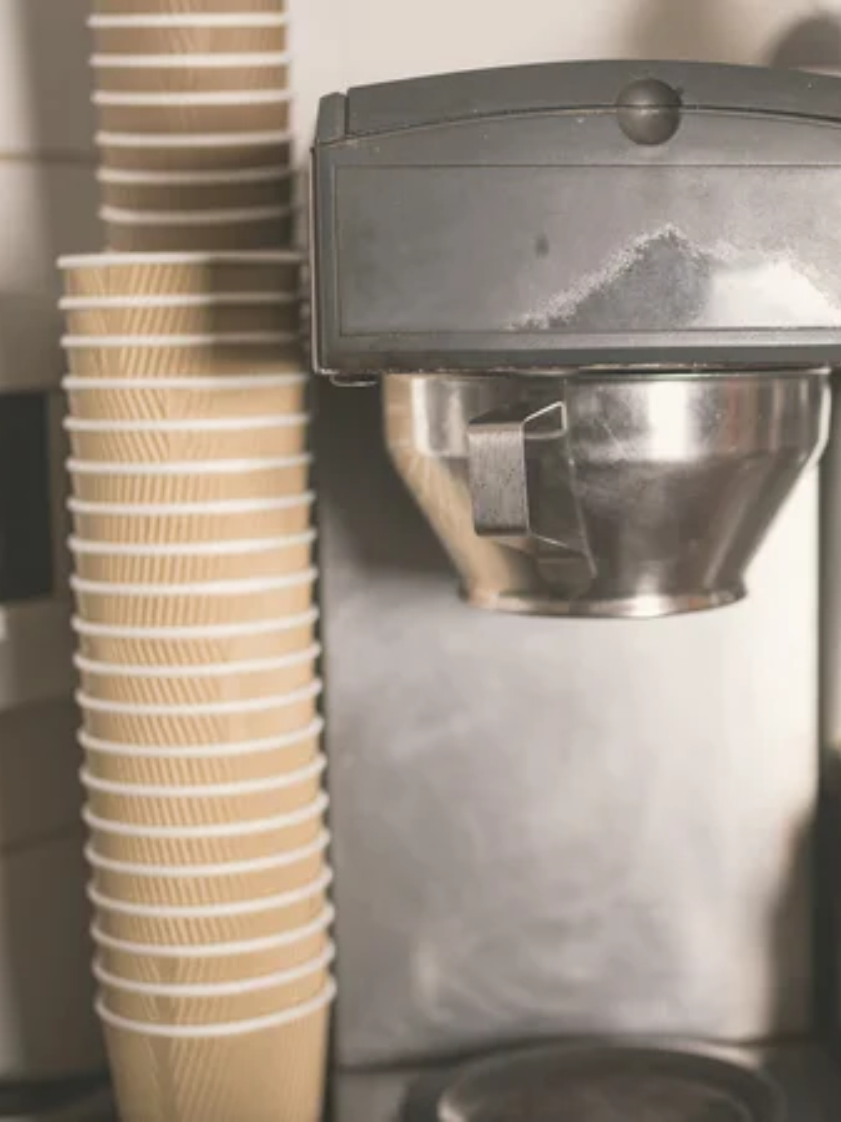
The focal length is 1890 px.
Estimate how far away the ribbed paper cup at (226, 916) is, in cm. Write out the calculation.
Edges: (96, 924), (327, 906)
True span ≈ 11.2 cm
Span in pixels = √((327 − 96)² + (924 − 906)²) = 232 px
Distance from the camera = focal length × true span / span in pixels = 1890 × 11.2 / 232 = 91.2 cm
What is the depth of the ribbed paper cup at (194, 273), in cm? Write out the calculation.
Edges: (61, 275), (297, 272)
True span ≈ 11.1 cm
Span in pixels = √((297 − 61)² + (275 − 272)²) = 236 px
Distance from the camera = focal length × true span / span in pixels = 1890 × 11.1 / 236 = 88.9 cm
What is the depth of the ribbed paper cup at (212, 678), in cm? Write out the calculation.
Edges: (79, 684), (314, 671)
True span ≈ 11.2 cm
Span in pixels = √((314 − 79)² + (684 − 671)²) = 235 px
Distance from the camera = focal length × true span / span in pixels = 1890 × 11.2 / 235 = 90.1 cm
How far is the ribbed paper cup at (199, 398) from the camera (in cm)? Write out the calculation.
Edges: (67, 400), (304, 395)
True span ≈ 11.2 cm
Span in pixels = √((304 − 67)² + (400 − 395)²) = 237 px
Distance from the camera = focal length × true span / span in pixels = 1890 × 11.2 / 237 = 89.3 cm
